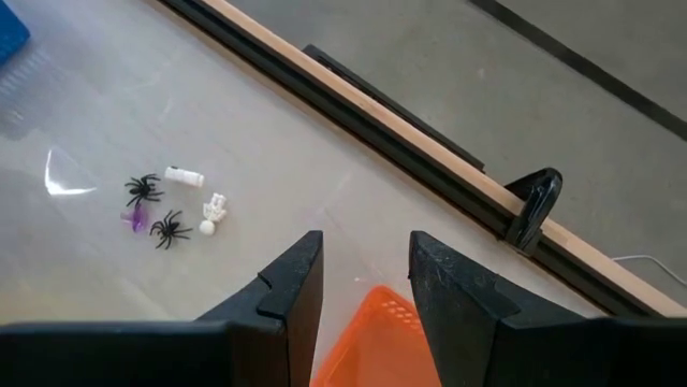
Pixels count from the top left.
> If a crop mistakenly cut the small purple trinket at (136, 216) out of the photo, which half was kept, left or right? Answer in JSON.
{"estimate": "right"}
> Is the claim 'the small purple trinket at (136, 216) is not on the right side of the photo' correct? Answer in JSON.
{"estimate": "yes"}
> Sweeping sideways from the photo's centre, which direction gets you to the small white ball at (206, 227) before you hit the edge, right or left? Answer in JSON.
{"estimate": "left"}
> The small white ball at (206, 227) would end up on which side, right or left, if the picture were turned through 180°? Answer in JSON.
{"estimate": "right"}
